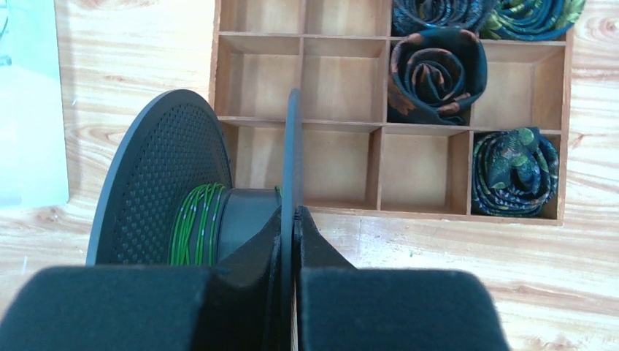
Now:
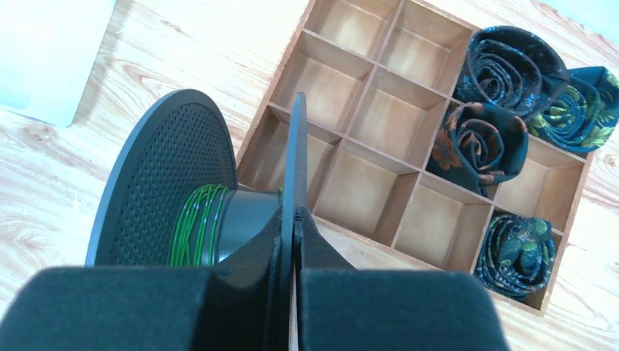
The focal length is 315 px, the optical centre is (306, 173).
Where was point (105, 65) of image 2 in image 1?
[75, 137]
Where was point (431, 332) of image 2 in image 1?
on the gripper
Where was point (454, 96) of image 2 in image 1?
[393, 34]
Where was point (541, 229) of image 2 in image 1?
[529, 138]
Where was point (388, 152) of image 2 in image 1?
[351, 115]
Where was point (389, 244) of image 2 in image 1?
[375, 207]
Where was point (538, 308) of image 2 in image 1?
[554, 218]
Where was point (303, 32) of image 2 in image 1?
[221, 36]
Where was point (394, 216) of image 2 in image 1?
[374, 177]
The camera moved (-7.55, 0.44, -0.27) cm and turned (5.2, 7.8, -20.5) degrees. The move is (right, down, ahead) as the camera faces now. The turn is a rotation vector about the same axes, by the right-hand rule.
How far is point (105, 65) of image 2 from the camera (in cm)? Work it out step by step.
Match in image 1: (75, 137)
Lens distortion: small
Without the rotation = (75, 137) rotated by (-5.2, -7.8, 20.5) degrees = (34, 69)
Shift in x = 34 − 105 = -71 px
Pixels from centre = 34 − 306 = -272 px
Depth = (focal length × move right − pixels from centre × move ahead) / shift = (315 × (-7.55) − (-272) × (-0.27)) / (-71) = (-2378.25 − 73.44) / (-71) = -2451.69 / (-71) = 34.5 cm
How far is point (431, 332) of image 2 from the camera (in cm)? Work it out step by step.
Match in image 1: it moves with the camera, so can't triangulate
Depth ≈ 2.9 cm
